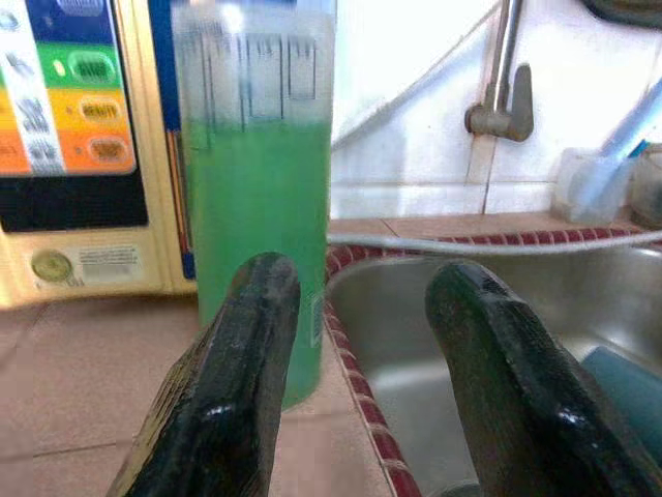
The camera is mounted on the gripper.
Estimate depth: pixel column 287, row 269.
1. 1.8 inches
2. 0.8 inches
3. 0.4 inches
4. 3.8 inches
4.
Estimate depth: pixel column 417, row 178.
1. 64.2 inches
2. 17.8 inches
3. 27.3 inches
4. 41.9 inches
2.
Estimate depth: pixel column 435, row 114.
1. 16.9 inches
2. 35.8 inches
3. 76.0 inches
1.
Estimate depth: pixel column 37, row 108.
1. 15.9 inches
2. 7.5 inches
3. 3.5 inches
2.
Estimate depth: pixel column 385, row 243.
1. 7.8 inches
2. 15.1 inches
2.
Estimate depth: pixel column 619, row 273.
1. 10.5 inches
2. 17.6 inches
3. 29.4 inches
2.
